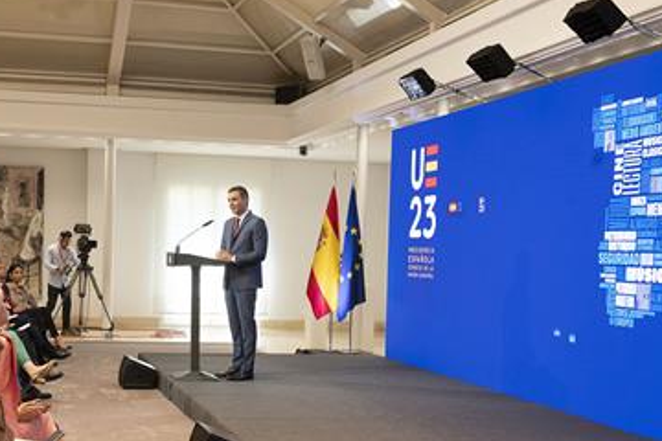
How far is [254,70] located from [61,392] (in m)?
6.98

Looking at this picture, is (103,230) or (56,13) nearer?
(56,13)

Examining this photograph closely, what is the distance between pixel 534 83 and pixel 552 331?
6.91 feet

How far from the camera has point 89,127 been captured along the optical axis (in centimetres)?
1467

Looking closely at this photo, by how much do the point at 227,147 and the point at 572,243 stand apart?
9.45 metres

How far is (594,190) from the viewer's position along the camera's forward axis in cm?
785

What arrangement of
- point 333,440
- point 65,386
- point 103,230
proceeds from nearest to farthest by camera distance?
point 333,440 → point 65,386 → point 103,230

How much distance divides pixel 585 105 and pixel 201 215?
10681mm

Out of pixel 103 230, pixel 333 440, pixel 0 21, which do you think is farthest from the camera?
pixel 103 230

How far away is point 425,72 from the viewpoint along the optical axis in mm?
9954

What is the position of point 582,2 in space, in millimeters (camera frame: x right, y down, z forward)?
(1541, -1341, 7167)

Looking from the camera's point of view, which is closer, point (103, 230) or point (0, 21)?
point (0, 21)

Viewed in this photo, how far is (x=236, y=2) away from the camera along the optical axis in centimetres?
1371

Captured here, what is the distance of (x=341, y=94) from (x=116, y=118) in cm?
343

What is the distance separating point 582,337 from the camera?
7.96m

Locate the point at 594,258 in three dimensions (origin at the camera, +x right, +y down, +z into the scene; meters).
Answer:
(1.80, 0.27, 7.84)

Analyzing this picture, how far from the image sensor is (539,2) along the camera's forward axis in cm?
822

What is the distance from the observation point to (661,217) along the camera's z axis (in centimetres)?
703

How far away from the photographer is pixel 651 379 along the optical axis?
7.12 m

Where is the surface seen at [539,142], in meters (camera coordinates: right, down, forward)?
(1.58, -0.59, 8.70)

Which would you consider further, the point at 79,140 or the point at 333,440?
the point at 79,140

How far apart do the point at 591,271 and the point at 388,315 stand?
163 inches

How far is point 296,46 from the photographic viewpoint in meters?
14.1
